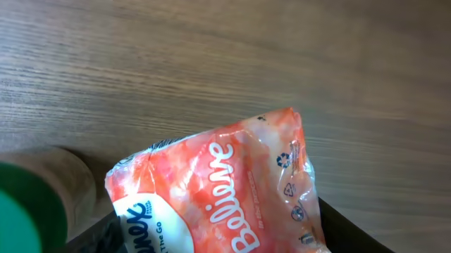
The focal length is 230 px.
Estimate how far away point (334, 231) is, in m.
0.066
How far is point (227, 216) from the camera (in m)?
0.069
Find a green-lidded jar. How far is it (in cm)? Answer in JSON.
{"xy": [60, 183], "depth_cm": 11.1}
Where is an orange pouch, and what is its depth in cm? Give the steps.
Location: (232, 183)
Endpoints: (121, 226), (314, 178)
Size in pixels = sqrt((314 - 121)**2 + (226 - 178)**2) = 199 px
Actual size ~ 6.3 cm
Depth = focal length * actual size / size in pixels = 230 * 6.3 / 199 = 7.3 cm
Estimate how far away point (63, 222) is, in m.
0.100
